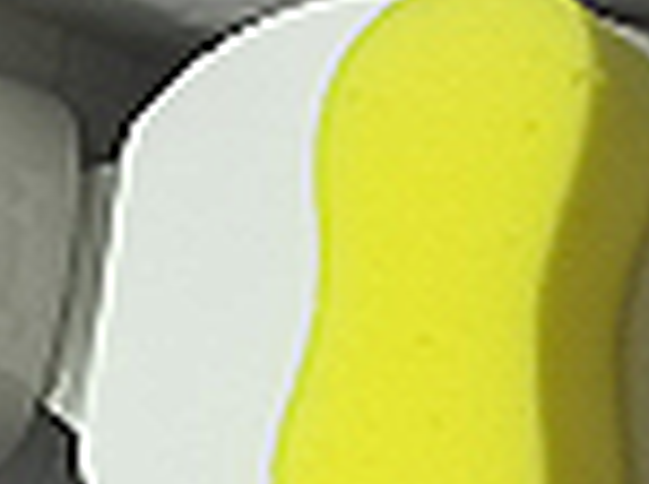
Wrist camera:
distance from camera to the spot at pixel x=367, y=315 (meters):
0.277
distance from camera to the spot at pixel x=298, y=99 (meters):
0.419
distance from camera to the spot at pixel x=263, y=185 (meters):
0.427
distance from camera to the spot at pixel x=532, y=315 (meters):
0.237
distance from camera to the spot at pixel x=385, y=462 (meters):
0.261
distance from camera to the spot at pixel x=160, y=427 (meters):
0.464
the spot at pixel x=454, y=410 depth (meters):
0.246
point-to-point distance the spot at pixel x=367, y=315–the spot at pixel x=160, y=427 (meters):
0.238
